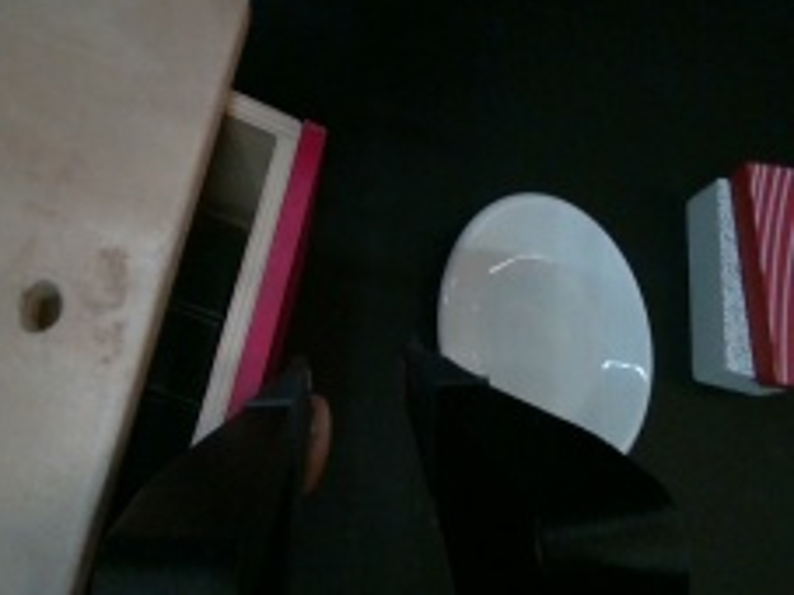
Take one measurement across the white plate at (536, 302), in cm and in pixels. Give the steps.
Actual size ~ 9.5 cm
Opposite edges: (452, 254), (651, 356)
Size in the image = sqrt((651 - 452)**2 + (356 - 254)**2) = 224 px
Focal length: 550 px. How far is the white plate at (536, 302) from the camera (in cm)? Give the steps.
Distance = focal length * actual size / size in the image = 550 * 9.5 / 224 = 23.3 cm
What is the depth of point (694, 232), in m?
0.269
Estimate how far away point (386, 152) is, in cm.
26.0
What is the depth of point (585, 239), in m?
0.255
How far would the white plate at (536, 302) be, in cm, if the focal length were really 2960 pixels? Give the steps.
Distance = focal length * actual size / size in the image = 2960 * 9.5 / 224 = 125.5 cm
